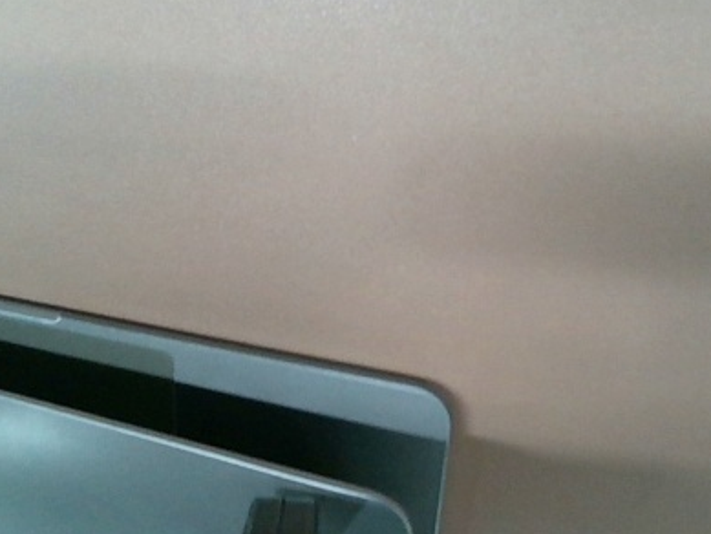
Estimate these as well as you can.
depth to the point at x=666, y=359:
17.9 cm.
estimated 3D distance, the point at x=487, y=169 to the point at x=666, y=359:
6.6 cm.
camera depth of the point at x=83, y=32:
20.2 cm.
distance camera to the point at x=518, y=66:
17.1 cm.
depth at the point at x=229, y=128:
19.7 cm.
